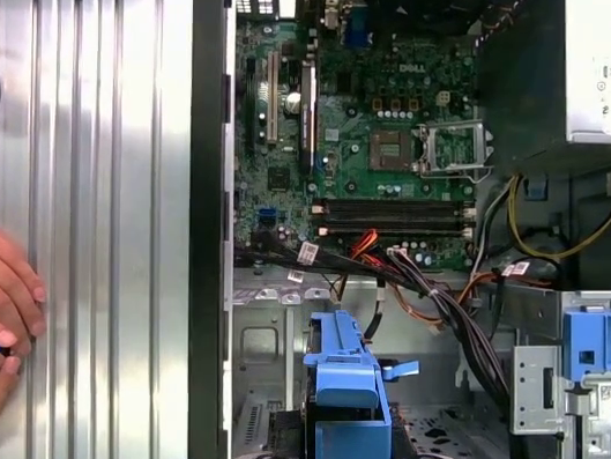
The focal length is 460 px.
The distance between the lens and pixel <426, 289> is 15 in.
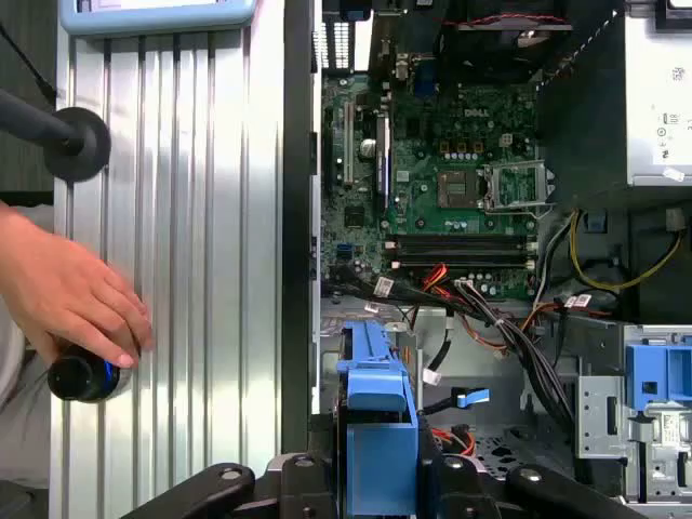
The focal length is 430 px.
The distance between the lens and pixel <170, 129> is 19 in.
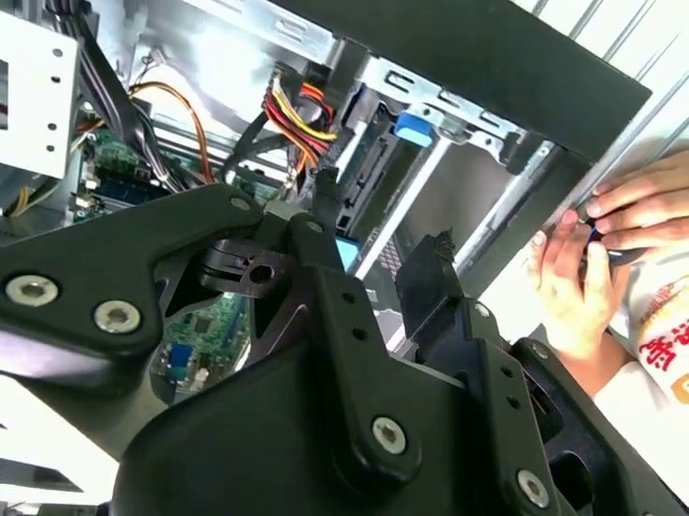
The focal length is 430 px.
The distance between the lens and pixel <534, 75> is 7 in.
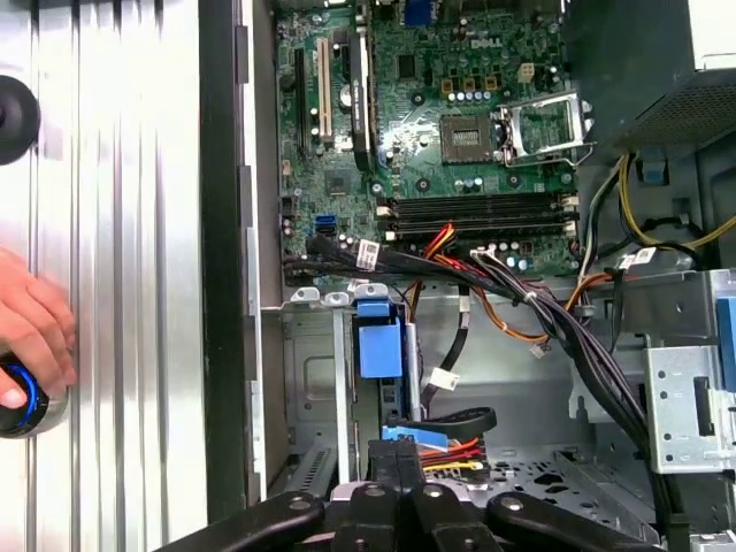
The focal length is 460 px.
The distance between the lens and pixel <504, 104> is 15 in.
